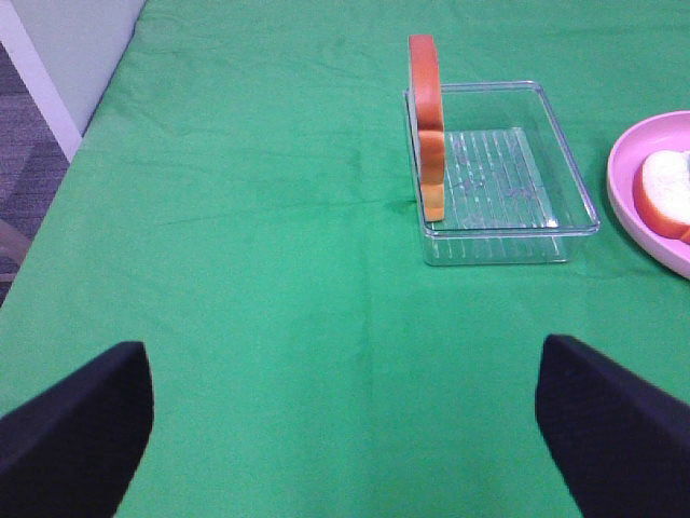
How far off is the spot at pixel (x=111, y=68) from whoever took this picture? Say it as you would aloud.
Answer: sixty-four centimetres
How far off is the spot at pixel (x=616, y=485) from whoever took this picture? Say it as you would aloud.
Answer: nine centimetres
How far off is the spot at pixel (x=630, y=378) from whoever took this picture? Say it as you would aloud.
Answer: ten centimetres
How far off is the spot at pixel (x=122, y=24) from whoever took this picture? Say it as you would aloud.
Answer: sixty-eight centimetres
